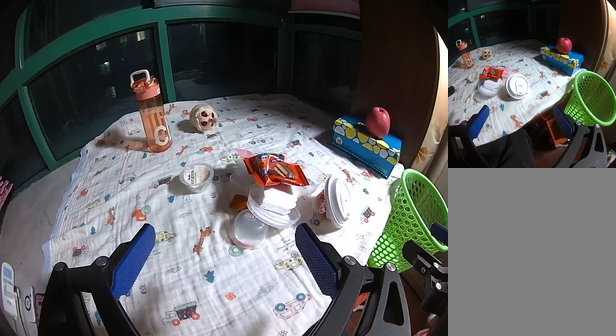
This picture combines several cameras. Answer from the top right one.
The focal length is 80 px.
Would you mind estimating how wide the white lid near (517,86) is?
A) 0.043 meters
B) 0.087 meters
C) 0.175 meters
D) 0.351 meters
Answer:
B) 0.087 meters
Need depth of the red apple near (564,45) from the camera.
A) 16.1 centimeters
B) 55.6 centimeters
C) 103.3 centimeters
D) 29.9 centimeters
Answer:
D) 29.9 centimeters
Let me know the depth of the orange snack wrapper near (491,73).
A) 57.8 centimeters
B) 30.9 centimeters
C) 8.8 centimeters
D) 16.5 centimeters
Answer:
B) 30.9 centimeters
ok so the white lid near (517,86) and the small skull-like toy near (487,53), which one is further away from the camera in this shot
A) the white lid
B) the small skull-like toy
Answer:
B) the small skull-like toy
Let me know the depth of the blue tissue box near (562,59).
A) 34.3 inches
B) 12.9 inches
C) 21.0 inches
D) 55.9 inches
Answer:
B) 12.9 inches
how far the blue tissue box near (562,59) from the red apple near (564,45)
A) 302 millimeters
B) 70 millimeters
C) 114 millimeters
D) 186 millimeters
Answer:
B) 70 millimeters
